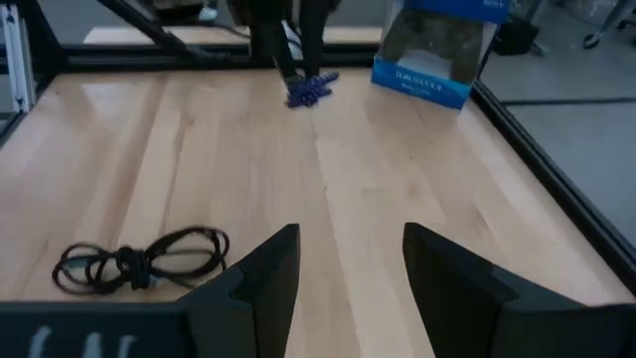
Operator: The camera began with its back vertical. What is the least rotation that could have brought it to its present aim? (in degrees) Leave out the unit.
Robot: 48
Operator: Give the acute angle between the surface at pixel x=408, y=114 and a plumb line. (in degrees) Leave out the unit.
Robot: 90
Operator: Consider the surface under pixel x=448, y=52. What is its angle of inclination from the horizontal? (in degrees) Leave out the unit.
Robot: 90
